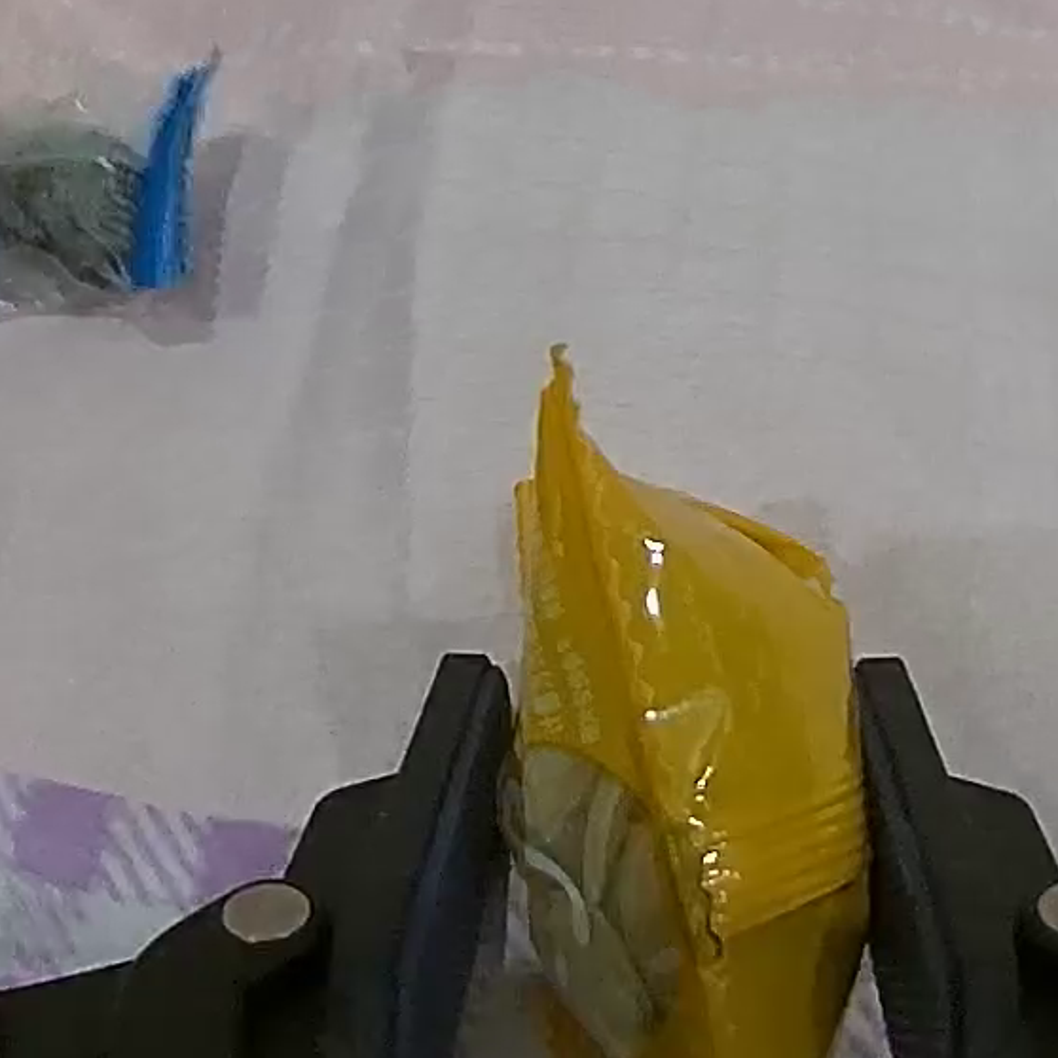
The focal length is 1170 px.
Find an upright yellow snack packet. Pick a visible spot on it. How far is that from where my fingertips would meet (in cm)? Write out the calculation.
Where the fingertips would meet: pixel (679, 722), depth ≈ 12.9 cm
Upright yellow snack packet: pixel (689, 795), depth ≈ 8.6 cm
Forward = object depth - fingertip depth = 8.6 - 12.9 = -4.3 cm
Right of the fingertips ≈ 0.0 cm
Down from the fingertips ≈ -0.6 cm
Distance = sqrt(forward^2 + right^2 + down^2) = sqrt((-4.3)^2 + 0.0^2 + (-0.6)^2) = 4.3 cm
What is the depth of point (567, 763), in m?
0.092
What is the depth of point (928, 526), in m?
0.146
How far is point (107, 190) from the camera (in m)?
0.154
